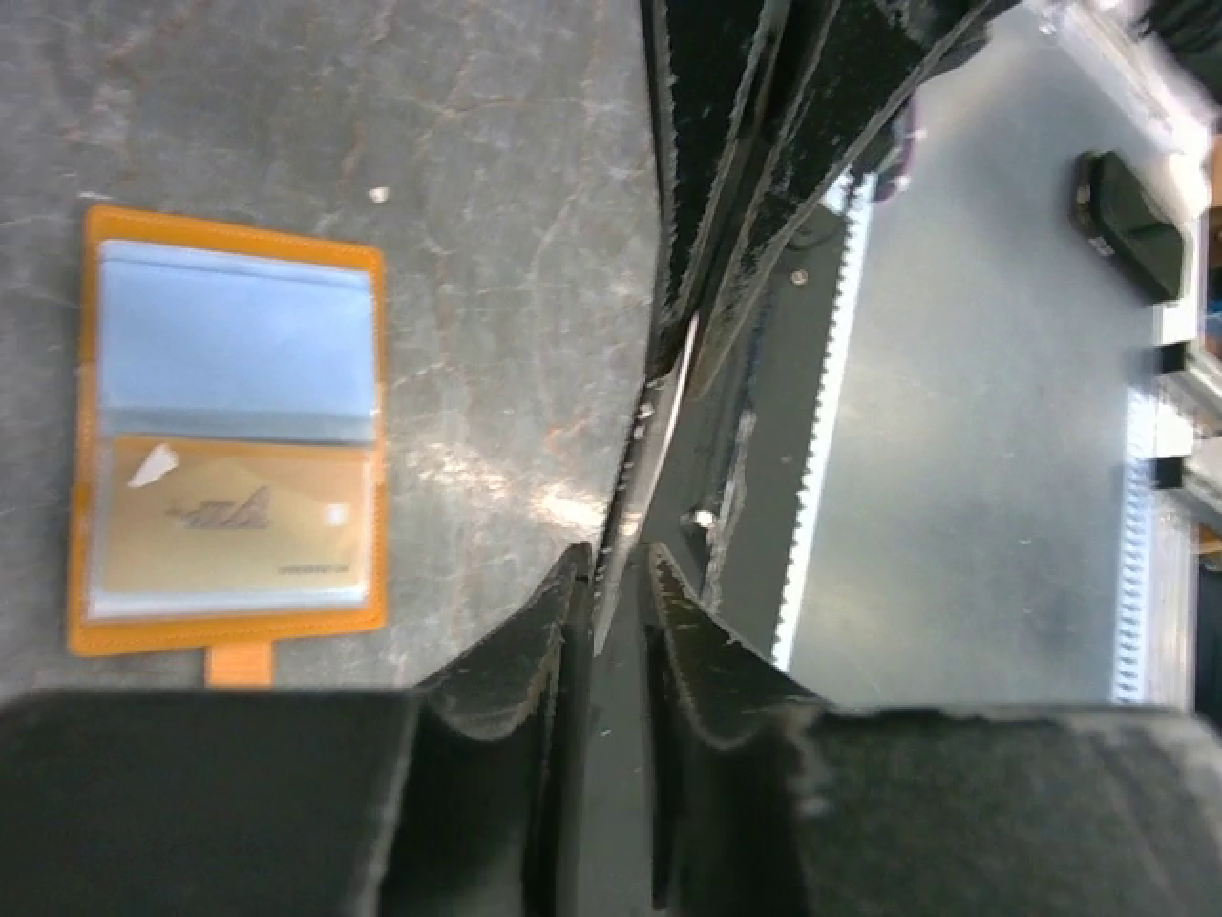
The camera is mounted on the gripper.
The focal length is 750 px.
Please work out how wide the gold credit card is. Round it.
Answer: From the image, the width of the gold credit card is estimated at 5 cm.
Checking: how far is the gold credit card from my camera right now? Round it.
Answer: In this image, the depth of the gold credit card is roughly 27 cm.
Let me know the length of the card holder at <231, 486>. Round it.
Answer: Judging from the image, the card holder at <231, 486> is about 16 cm long.
